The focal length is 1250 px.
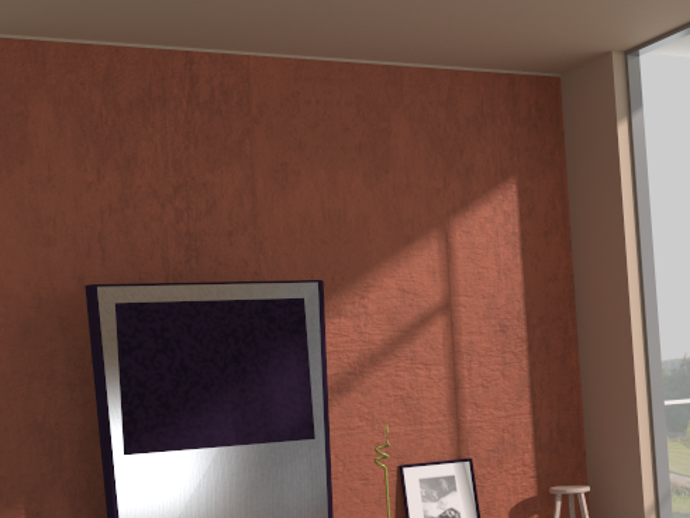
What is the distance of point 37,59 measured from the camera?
6.60 metres

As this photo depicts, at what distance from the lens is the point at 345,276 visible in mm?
7093

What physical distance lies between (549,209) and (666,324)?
1658 centimetres

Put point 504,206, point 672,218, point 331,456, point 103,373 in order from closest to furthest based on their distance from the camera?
point 103,373 < point 331,456 < point 504,206 < point 672,218

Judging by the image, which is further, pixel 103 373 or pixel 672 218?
pixel 672 218

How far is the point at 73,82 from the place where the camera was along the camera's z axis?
6.65 meters

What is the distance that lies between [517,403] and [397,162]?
1605 mm

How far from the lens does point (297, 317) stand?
6532 millimetres

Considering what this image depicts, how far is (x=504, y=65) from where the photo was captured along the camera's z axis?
24.7ft

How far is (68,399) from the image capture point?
646cm

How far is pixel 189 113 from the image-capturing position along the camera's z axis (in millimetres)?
6864

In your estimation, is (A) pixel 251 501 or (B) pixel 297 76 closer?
(A) pixel 251 501

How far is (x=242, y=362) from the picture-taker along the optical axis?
638 cm

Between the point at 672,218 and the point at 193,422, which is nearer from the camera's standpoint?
the point at 193,422

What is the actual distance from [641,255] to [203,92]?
2.64 meters

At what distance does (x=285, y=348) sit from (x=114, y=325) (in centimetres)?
86

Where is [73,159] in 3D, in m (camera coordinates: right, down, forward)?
(-1.37, -0.50, 6.61)

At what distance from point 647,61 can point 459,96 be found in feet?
57.3

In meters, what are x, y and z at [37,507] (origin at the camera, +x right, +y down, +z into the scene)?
(-1.51, 1.23, 6.34)

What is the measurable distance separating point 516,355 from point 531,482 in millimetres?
767

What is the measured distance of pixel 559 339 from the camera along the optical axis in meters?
7.58

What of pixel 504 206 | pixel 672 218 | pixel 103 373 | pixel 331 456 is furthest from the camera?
pixel 672 218

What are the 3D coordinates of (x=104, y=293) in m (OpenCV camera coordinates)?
(-1.15, 0.17, 6.19)
